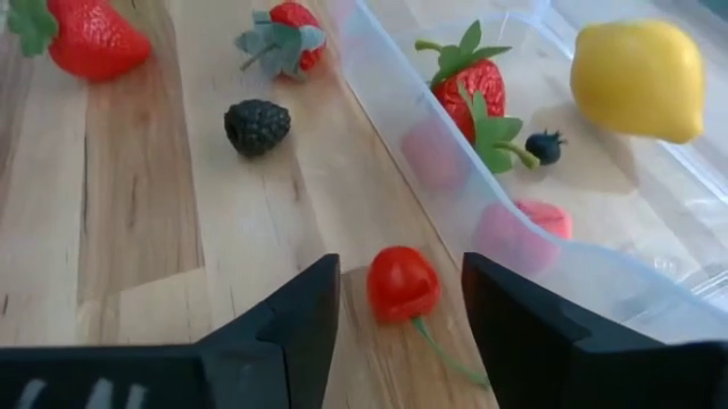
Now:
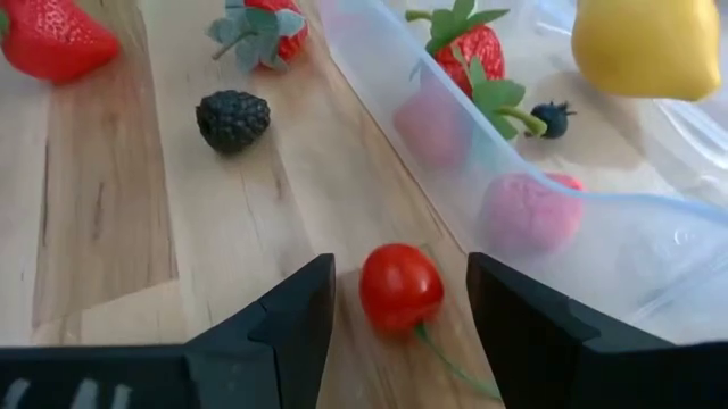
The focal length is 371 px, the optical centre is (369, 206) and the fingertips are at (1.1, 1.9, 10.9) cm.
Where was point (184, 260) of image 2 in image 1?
[210, 251]
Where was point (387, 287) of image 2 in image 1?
[390, 284]
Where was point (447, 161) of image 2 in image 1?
[445, 186]
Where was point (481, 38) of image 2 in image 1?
[485, 73]
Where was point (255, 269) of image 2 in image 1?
[273, 262]
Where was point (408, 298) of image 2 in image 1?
[409, 294]
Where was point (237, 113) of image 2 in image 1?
[262, 121]
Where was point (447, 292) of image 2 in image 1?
[442, 290]
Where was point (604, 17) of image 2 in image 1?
[600, 65]
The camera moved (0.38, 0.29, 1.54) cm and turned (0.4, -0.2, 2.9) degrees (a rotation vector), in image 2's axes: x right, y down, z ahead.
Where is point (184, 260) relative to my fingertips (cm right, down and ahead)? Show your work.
Same point in image 1: (210, 251)
Lens distortion: small
With the camera's turn undone = (210, 251) rotated by (-0.4, 0.2, -2.9) degrees = (214, 262)
Parallax in x = 214 - 184 = 30 px
Pixels from centre = 214 - 369 = -155 px
Depth = (focal length * move right - pixels from centre * move ahead) / parallax = (371 * 0.38 - (-155) * 1.54) / 30 = (140.98 - (-238.7)) / 30 = 379.68 / 30 = 12.7 cm
Right of the camera = (x - centre x) * depth / focal length = (184 - 369) * 12.7 / 371 = -6.3 cm
Down from the camera = (y - centre y) * depth / focal length = (260 - 206) * 12.7 / 371 = 1.8 cm
Offset = (right, down, depth) - fingertips = (-6.3, 1.8, 12.7) - (1.1, 1.9, 10.9) = (-7.4, -0.1, 1.8) cm
Between the fingers? no
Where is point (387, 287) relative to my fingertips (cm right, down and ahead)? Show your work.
Same point in image 1: (390, 284)
Lens distortion: small
With the camera's turn undone = (390, 284) rotated by (-0.4, 0.2, -2.9) degrees = (395, 286)
Parallax in x = 395 - 387 = 8 px, too small to triangulate
Depth ~ 10.2 cm
Right of the camera = (x - centre x) * depth / focal length = (387 - 369) * 10.2 / 371 = 0.5 cm
Down from the camera = (y - centre y) * depth / focal length = (287 - 206) * 10.2 / 371 = 2.2 cm
Offset = (right, down, depth) - fingertips = (0.5, 2.2, 10.2) - (1.1, 1.9, 10.9) = (-0.6, 0.3, -0.7) cm
Between the fingers? yes
